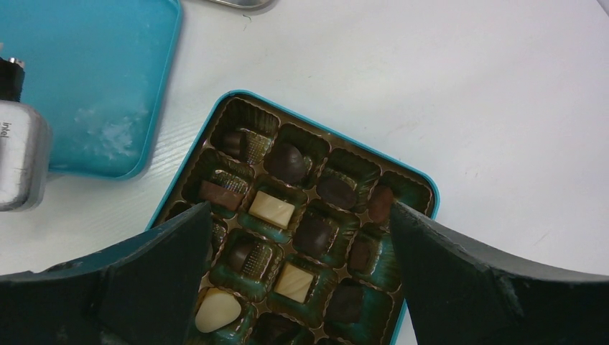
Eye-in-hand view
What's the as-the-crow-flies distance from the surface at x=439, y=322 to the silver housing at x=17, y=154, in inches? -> About 6.2 in.
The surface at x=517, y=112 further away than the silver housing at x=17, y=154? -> Yes.
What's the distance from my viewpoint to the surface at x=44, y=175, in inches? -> About 5.0 in.
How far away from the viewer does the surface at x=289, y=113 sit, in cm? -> About 23.1 cm.
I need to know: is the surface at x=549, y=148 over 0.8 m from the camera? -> No.
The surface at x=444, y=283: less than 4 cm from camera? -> No.
